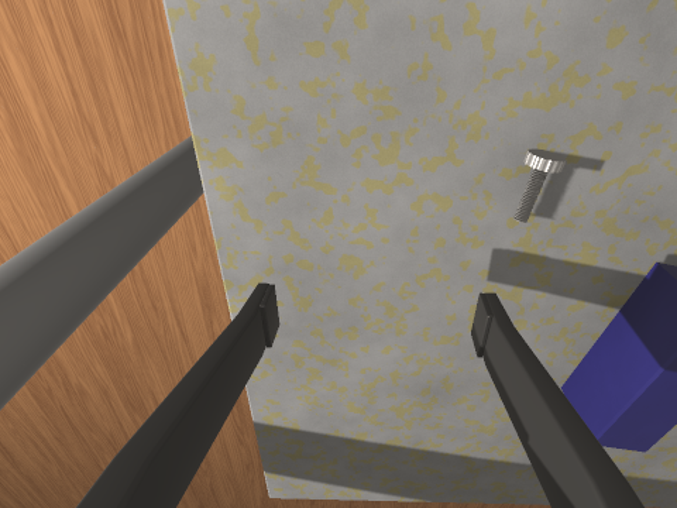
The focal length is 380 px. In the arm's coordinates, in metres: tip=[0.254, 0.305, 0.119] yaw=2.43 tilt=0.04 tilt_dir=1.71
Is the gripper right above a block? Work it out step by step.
Block: pixel (665, 354)
Spot straight below the gripper: (375, 227)
Gap right in the image ≈ 0.170 m
Gap up in the image ≈ -0.054 m
Image right, in the arm's axes = (cos(yaw), sin(yaw)) = (cos(2.43), sin(2.43)) = (-0.757, 0.653)
Image up, in the arm's axes = (-sin(yaw), cos(yaw)) = (-0.653, -0.757)
Move = gap right × image right + gap up × image up = 0.170 × (-0.757, 0.653) + (-0.054) × (-0.653, -0.757) = (-0.093, 0.152) m
New position = tip + move = (0.254, 0.305) + (-0.093, 0.152) = (0.161, 0.457) m
Distance to move = √((-0.093)² + 0.152²) = 0.178 m
Lined up (within 0.02 m)? 0.178 ≥ 0.02, so no
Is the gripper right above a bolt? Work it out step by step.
Bolt: pixel (540, 168)
Spot straight below the gripper: (375, 227)
Gap right in the image ≈ 0.081 m
Gap up in the image ≈ 0.046 m
Image right, in the arm's axes = (cos(yaw), sin(yaw)) = (cos(2.43), sin(2.43)) = (-0.757, 0.653)
Image up, in the arm's axes = (-sin(yaw), cos(yaw)) = (-0.653, -0.757)
Move = gap right × image right + gap up × image up = 0.081 × (-0.757, 0.653) + 0.046 × (-0.653, -0.757) = (-0.091, 0.018) m
New position = tip + move = (0.254, 0.305) + (-0.091, 0.018) = (0.163, 0.323) m
Distance to move = √((-0.091)² + 0.018²) = 0.093 m
Lined up (within 0.02 m)? 0.093 ≥ 0.02, so no
